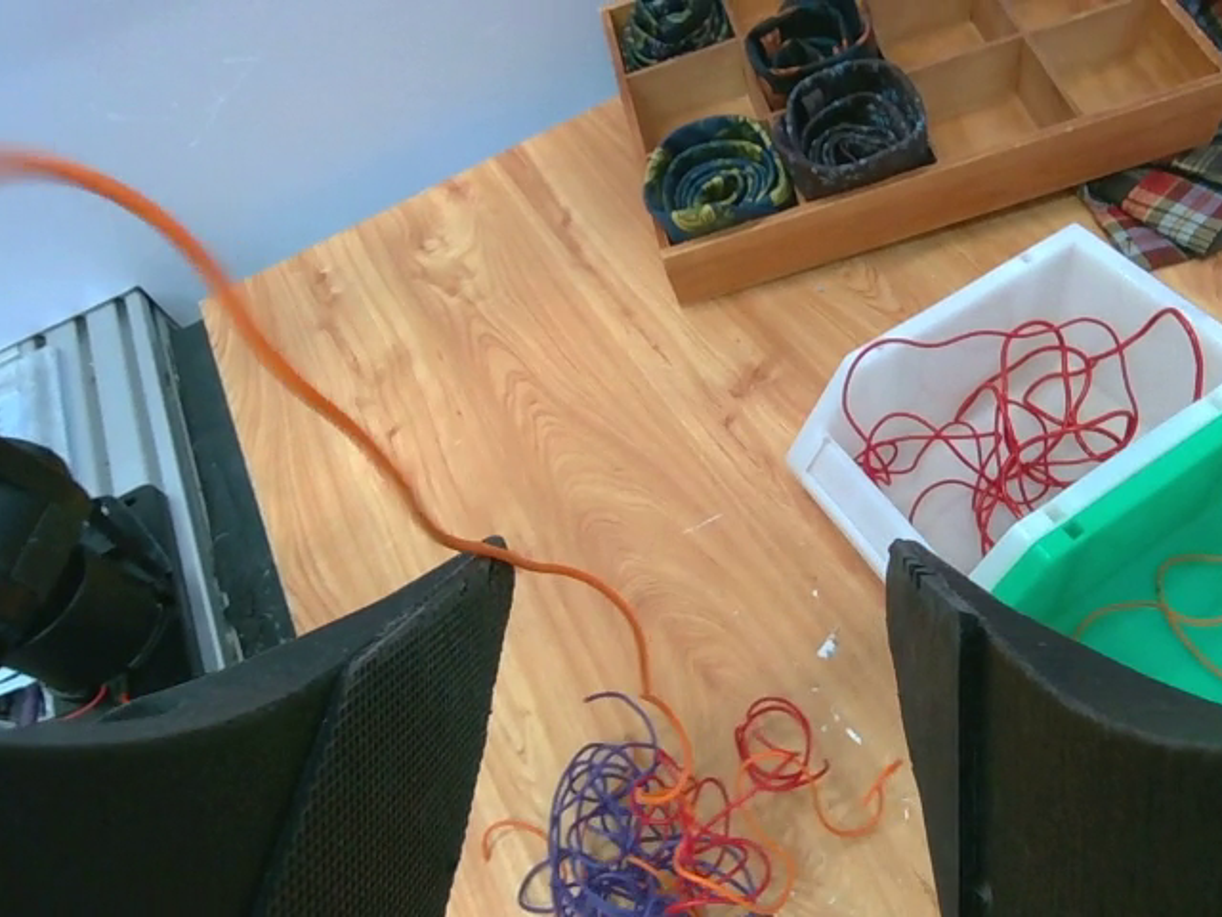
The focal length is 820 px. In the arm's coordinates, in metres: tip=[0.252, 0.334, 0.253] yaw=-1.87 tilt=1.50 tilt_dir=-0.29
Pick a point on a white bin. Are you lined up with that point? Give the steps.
White bin: at (1070, 277)
Spot straight below the gripper: (792, 836)
Error right in the picture ≈ 0.151 m
Error up in the picture ≈ 0.237 m
Picture right, in the arm's axes = (cos(yaw), sin(yaw)) = (cos(-1.87), sin(-1.87)) = (-0.295, -0.956)
Picture up, in the arm's axes = (-sin(yaw), cos(yaw)) = (0.956, -0.295)
Move = error right × picture right + error up × picture up = 0.151 × (-0.295, -0.956) + 0.237 × (0.956, -0.295) = (0.182, -0.214) m
New position = tip + move = (0.252, 0.334) + (0.182, -0.214) = (0.434, 0.120) m
Distance to move = √(0.182² + (-0.214)²) = 0.281 m
Lined up (within 0.02 m)? 0.281 ≥ 0.02, so no
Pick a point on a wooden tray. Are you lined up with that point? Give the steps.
Wooden tray: at (1075, 115)
Spot straight below the gripper: (792, 836)
Error right in the picture ≈ 0.184 m
Error up in the picture ≈ 0.368 m
Picture right, in the arm's axes = (cos(yaw), sin(yaw)) = (cos(-1.87), sin(-1.87)) = (-0.295, -0.956)
Picture up, in the arm's axes = (-sin(yaw), cos(yaw)) = (0.956, -0.295)
Move = error right × picture right + error up × picture up = 0.184 × (-0.295, -0.956) + 0.368 × (0.956, -0.295) = (0.298, -0.284) m
New position = tip + move = (0.252, 0.334) + (0.298, -0.284) = (0.550, 0.050) m
Distance to move = √(0.298² + (-0.284)²) = 0.412 m
Lined up (within 0.02 m)? 0.412 ≥ 0.02, so no
